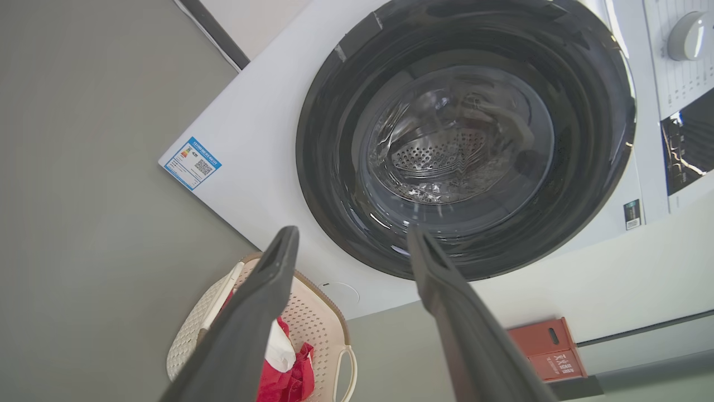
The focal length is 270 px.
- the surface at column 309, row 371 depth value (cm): 48.3
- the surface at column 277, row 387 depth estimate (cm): 43.1
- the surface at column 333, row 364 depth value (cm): 52.4
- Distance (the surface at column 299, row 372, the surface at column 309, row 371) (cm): 2.1
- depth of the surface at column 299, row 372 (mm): 470
